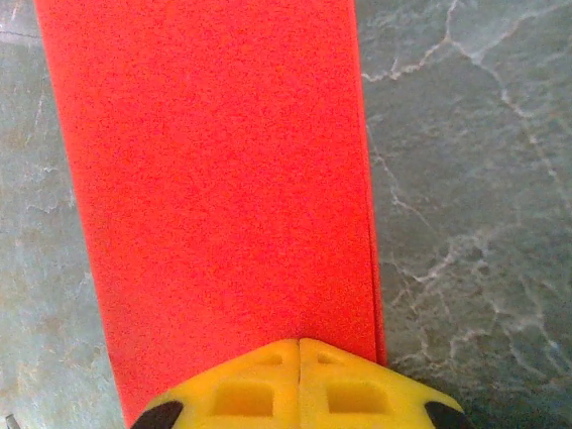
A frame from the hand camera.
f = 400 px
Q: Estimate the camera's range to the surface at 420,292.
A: about 6.9 centimetres
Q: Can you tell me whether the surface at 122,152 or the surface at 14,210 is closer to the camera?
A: the surface at 122,152
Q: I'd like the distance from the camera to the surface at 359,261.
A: about 7.6 centimetres
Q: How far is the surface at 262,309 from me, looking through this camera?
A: about 9.7 centimetres
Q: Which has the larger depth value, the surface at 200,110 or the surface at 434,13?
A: the surface at 200,110
